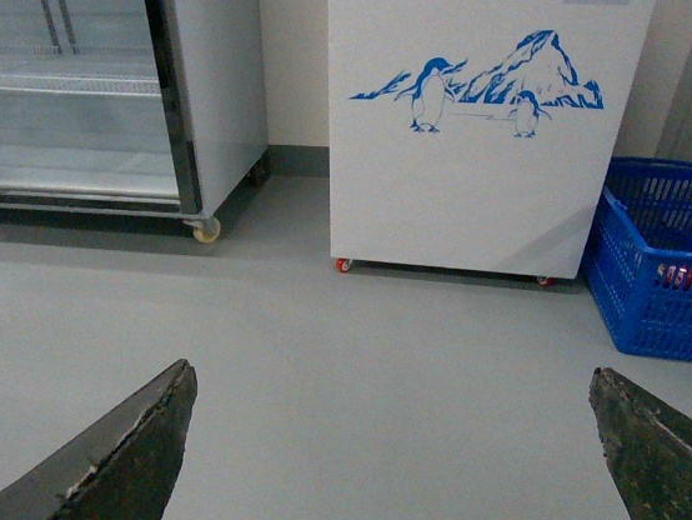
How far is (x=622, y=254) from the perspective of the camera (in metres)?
0.825

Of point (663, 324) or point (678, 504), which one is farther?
point (663, 324)

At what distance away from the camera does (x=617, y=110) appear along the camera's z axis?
800mm

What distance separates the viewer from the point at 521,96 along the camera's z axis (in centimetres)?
80.9

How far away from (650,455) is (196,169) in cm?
95.4

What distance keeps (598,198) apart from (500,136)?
0.212 m

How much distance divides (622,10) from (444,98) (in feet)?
0.915

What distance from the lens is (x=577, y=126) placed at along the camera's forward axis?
0.820m

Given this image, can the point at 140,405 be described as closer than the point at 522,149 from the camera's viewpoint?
Yes

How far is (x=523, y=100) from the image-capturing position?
81.1 cm

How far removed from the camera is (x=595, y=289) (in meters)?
0.915

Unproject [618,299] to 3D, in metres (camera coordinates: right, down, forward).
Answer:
(0.463, 0.067, 0.836)

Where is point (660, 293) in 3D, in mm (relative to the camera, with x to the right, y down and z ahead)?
(487, 51, 762)

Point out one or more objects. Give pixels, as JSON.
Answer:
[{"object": "grey floor", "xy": [325, 333]}]

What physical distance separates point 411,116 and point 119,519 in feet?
2.742

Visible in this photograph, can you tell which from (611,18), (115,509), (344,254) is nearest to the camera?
(115,509)

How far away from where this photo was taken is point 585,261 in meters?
0.963

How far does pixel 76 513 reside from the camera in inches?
2.46
